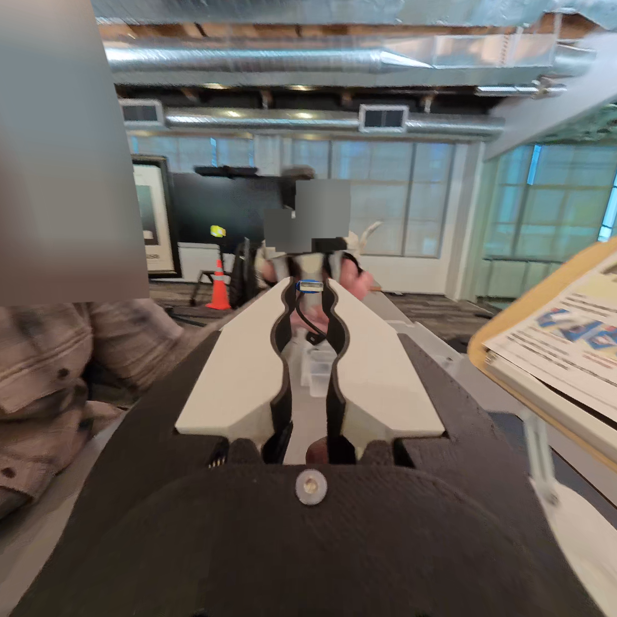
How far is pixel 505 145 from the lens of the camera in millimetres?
3835

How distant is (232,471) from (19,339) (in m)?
0.359

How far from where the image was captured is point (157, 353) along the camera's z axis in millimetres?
412

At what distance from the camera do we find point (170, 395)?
0.234ft

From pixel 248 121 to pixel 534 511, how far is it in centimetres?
511.9

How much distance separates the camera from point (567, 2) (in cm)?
197.5

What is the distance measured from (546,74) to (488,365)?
14.585ft

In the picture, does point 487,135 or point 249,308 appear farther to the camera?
point 487,135

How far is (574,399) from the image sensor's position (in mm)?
208

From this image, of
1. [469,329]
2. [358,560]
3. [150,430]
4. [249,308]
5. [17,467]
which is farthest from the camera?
[469,329]

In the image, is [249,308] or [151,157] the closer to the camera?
[249,308]

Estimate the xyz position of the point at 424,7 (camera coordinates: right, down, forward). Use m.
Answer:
(0.927, -2.399, 2.071)

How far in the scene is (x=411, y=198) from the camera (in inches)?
193.67

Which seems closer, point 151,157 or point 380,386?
point 380,386

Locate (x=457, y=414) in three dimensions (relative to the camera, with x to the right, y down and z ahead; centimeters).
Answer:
(3.8, 2.7, 6.7)

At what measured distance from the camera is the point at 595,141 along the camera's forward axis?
14.048 feet

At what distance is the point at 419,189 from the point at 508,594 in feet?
18.746

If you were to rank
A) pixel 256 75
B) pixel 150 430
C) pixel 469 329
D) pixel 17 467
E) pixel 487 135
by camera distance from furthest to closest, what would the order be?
pixel 487 135
pixel 469 329
pixel 256 75
pixel 17 467
pixel 150 430

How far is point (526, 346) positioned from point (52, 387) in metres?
0.524

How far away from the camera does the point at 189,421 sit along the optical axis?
0.065m

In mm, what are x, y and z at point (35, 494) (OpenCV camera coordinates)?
(-292, 199, 284)

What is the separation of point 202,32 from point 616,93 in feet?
14.225

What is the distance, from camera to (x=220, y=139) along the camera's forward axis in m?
4.795
